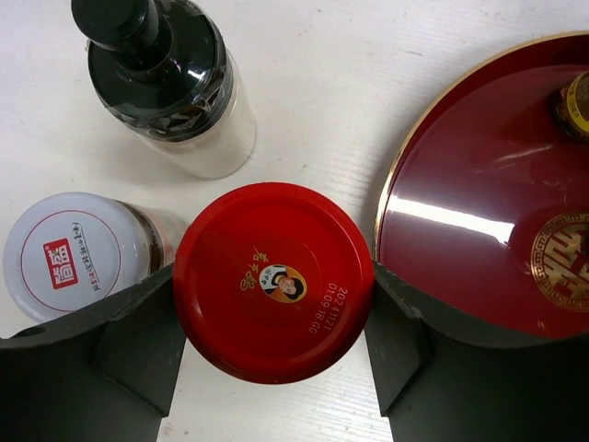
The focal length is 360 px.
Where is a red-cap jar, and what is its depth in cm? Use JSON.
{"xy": [274, 273], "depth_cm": 11.5}
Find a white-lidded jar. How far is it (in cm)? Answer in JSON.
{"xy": [78, 248], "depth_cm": 15.3}
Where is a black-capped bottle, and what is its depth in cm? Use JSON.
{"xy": [164, 73], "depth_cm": 13.5}
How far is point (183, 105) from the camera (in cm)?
14.3
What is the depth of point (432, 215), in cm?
24.9
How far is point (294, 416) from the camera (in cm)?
24.4
